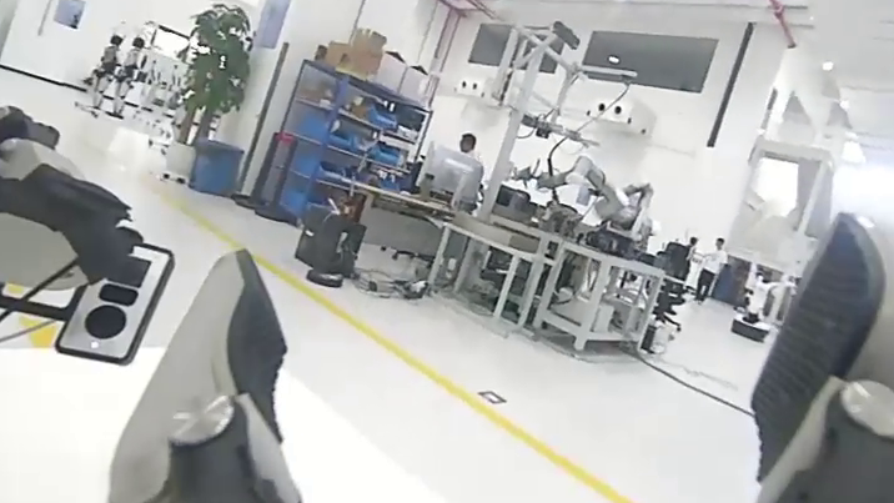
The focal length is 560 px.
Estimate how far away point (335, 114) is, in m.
4.826
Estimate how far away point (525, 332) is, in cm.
430.1
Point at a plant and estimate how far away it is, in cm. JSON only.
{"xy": [220, 38], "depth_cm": 509.5}
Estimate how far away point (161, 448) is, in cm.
7.5
